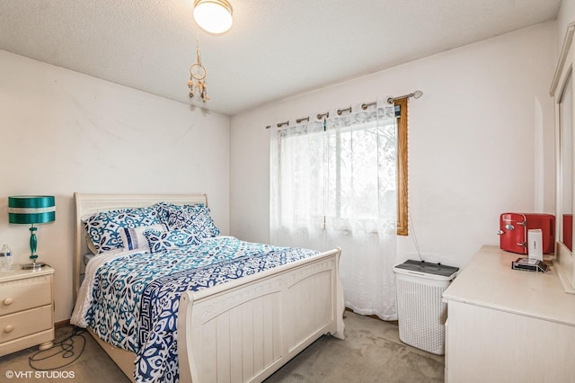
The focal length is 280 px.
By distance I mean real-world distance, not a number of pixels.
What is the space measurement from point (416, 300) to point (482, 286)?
114 centimetres

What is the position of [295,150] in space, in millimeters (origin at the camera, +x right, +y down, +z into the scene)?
(94, -503, 3398)

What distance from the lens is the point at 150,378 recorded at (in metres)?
1.34

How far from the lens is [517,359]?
1.00m

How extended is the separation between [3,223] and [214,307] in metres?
2.36

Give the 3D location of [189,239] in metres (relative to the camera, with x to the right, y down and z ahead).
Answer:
(-1.00, 0.49, 2.81)

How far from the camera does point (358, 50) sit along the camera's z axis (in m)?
2.43

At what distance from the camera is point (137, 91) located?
10.8 feet

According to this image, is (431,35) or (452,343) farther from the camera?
(431,35)

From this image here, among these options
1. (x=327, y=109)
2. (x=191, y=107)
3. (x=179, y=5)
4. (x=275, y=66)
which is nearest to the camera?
(x=179, y=5)

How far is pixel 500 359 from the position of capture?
103 cm

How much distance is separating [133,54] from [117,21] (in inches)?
19.3

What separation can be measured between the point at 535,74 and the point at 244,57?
2325 millimetres

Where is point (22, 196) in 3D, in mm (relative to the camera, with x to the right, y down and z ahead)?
(-2398, 45, 2506)

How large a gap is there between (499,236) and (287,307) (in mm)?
1768

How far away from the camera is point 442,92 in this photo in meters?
2.47

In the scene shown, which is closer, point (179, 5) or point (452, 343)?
point (452, 343)

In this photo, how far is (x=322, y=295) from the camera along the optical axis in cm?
225

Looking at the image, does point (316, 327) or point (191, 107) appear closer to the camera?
point (316, 327)

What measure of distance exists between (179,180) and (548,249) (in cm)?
373

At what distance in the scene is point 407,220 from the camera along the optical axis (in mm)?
2650

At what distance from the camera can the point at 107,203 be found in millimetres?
2977

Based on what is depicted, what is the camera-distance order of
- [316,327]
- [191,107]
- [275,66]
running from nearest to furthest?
[316,327], [275,66], [191,107]
